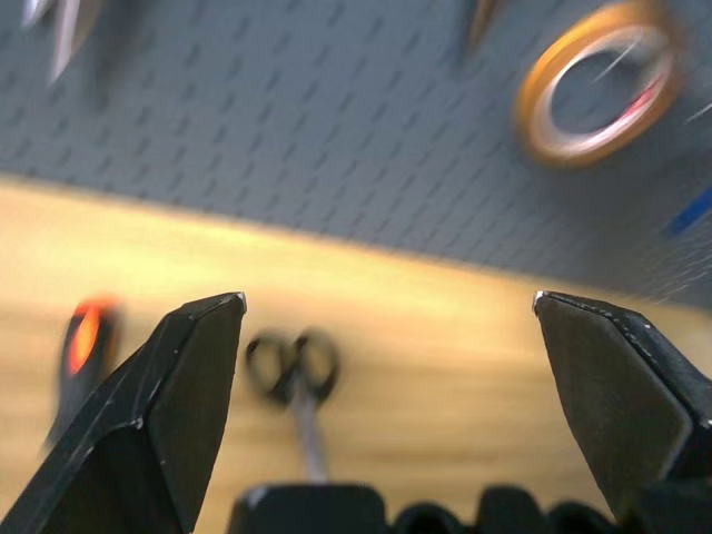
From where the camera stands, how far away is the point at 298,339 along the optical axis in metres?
0.317

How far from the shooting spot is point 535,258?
1.494 feet

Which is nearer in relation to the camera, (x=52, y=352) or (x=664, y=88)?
(x=52, y=352)

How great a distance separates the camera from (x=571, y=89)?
0.292 meters

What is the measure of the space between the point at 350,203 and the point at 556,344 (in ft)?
0.913

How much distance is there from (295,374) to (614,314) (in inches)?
9.42

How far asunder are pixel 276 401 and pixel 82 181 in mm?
207

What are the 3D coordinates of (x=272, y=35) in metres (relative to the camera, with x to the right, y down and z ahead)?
(-0.046, -0.133, 0.245)

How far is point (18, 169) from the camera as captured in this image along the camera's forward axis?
29.8 cm

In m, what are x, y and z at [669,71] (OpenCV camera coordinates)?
(0.204, -0.130, 0.281)

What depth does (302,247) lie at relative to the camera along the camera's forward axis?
0.378 metres

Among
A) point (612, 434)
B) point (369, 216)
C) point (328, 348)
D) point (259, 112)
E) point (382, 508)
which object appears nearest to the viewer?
point (382, 508)

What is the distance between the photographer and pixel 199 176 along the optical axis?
0.316m

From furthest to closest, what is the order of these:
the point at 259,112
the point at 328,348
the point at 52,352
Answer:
1. the point at 328,348
2. the point at 259,112
3. the point at 52,352

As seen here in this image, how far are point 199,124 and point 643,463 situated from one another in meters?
0.288

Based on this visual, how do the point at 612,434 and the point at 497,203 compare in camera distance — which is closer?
the point at 612,434

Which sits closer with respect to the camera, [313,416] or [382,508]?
[382,508]

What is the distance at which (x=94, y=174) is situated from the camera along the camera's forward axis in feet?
1.000

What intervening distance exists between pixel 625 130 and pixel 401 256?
0.204 meters

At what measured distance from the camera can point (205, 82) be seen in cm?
26.2

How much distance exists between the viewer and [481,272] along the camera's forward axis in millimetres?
449

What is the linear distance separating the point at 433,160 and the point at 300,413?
207mm

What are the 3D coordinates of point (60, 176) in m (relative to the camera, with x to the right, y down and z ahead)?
(-0.204, -0.066, 0.303)
